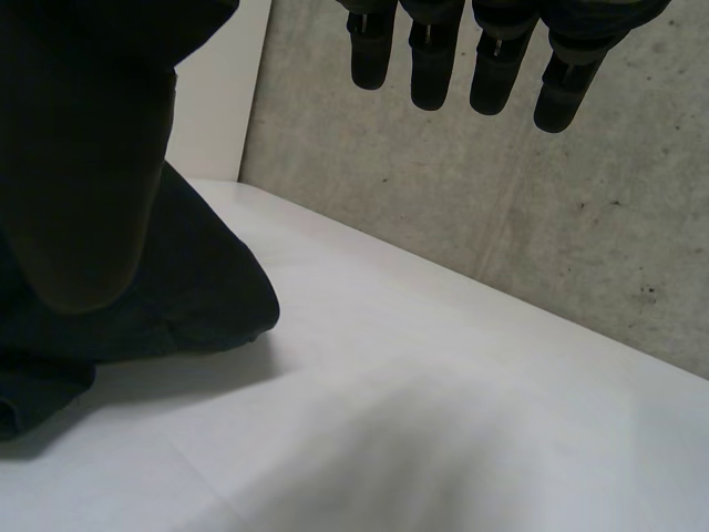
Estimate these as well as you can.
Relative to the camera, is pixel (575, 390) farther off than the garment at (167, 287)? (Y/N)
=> Y
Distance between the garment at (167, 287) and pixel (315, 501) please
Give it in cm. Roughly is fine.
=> About 12 cm
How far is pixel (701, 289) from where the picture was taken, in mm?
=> About 514 mm
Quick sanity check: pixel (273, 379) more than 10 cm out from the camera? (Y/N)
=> Y
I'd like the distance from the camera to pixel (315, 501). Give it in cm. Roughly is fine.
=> About 20 cm
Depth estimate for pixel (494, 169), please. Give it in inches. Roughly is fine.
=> About 25 in
